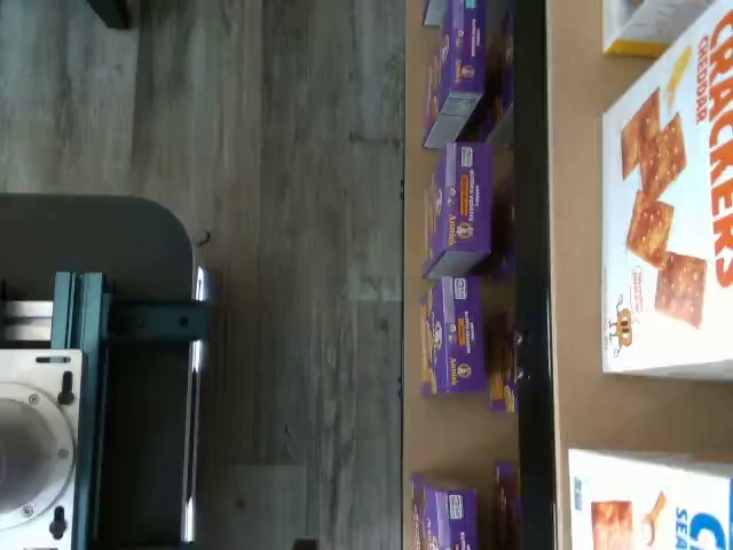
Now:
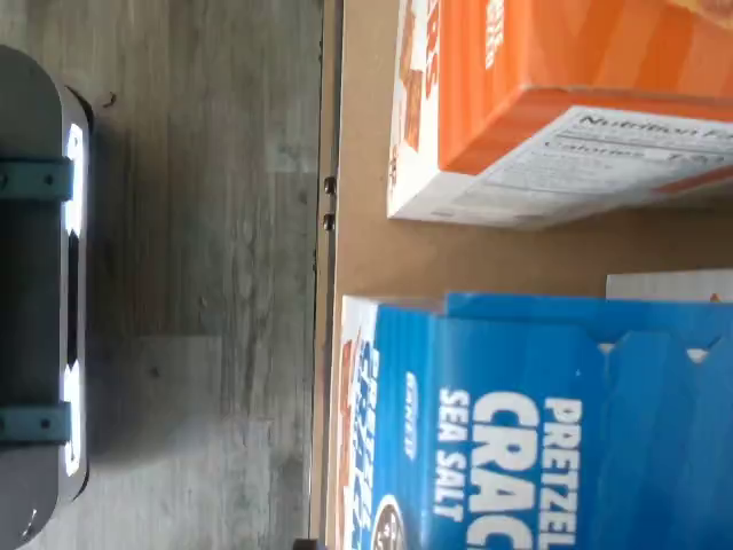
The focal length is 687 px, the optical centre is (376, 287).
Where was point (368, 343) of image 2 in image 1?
[701, 514]
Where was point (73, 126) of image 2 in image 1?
[199, 269]
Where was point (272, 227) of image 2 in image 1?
[355, 354]
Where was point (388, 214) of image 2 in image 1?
[607, 370]
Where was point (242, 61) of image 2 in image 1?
[326, 200]
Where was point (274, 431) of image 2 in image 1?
out of view
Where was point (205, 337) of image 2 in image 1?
[290, 466]
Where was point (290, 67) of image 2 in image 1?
[371, 204]
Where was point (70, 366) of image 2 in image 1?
[187, 504]
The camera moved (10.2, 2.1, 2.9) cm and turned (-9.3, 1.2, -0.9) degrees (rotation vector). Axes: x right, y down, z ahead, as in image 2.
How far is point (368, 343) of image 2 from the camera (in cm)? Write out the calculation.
Match in image 1: (701, 514)
Lens distortion: small
Without the rotation = (701, 514) rotated by (9.3, -1.2, 0.9) degrees = (669, 399)
Disparity in x = 669 - 368 = 301 px
Pixels from centre = 669 - 376 = 293 px
Depth = (focal length * move right - pixels from centre * move ahead) / disparity = (687 * 10.2 - 293 * 2.9) / 301 = (7007.4 - 849.7) / 301 = 6157.7 / 301 = 20.5 cm
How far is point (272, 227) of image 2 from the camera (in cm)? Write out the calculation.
Match in image 1: (355, 354)
Lens distortion: small
Without the rotation = (355, 354) rotated by (9.3, -1.2, 0.9) degrees = (340, 242)
Disparity in x = 340 - 272 = 68 px
Pixels from centre = 340 - 376 = -36 px
Depth = (focal length * move right - pixels from centre * move ahead) / disparity = (687 * 10.2 - (-36) * 2.9) / 68 = (7007.4 - (-104.4)) / 68 = 7111.8 / 68 = 104.6 cm
